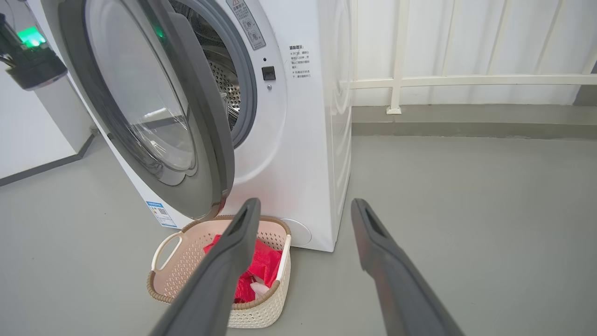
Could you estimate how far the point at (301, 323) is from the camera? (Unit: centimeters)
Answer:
The point at (301, 323) sits about 45.2 centimeters away.
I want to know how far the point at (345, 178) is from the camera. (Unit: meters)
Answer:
0.666 meters.
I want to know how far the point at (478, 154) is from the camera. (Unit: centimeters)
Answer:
87.6 centimeters.
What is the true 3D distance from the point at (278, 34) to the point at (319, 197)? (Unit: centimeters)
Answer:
About 30.1 centimeters.
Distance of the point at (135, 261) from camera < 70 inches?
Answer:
Yes
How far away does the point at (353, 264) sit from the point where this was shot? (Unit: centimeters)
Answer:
That's 54.8 centimeters.
